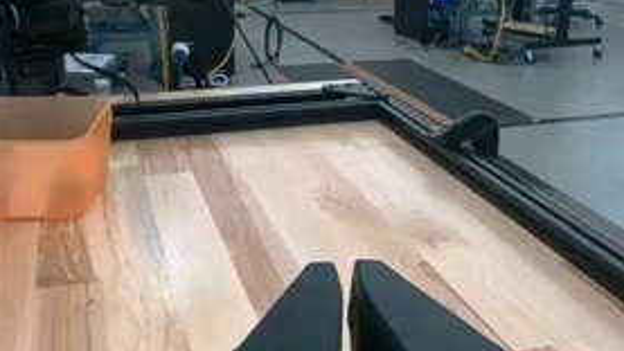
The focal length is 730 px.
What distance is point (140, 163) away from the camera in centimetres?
68.4

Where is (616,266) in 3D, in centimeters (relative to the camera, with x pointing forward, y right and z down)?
(48.6, 19.7, 5.9)

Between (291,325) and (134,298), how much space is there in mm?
397

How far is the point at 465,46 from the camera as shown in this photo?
5588 mm

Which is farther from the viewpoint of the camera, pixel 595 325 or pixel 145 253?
pixel 145 253

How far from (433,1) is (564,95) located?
1.415m

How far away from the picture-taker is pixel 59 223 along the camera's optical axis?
1.828 feet

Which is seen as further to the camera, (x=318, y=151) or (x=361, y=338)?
(x=318, y=151)

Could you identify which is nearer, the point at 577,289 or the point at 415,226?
the point at 577,289

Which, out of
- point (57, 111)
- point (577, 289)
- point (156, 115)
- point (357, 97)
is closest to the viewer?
point (577, 289)

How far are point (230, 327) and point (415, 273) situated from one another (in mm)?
138

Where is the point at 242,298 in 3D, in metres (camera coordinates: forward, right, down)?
(0.461, -0.045, 0.078)

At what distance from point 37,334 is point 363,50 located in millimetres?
5216

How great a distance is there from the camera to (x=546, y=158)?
3.588 metres

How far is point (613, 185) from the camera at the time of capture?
3.301 m

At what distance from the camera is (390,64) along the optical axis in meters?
5.210

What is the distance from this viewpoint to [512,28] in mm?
5495

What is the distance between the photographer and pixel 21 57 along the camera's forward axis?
0.690m

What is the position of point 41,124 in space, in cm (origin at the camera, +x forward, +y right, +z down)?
(64.5, -24.5, -4.6)

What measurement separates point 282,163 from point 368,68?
4.462 m

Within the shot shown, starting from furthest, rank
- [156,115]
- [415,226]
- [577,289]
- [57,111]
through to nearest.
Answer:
[156,115]
[57,111]
[415,226]
[577,289]

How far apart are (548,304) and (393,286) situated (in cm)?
40.0

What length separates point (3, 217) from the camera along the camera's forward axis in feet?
1.834
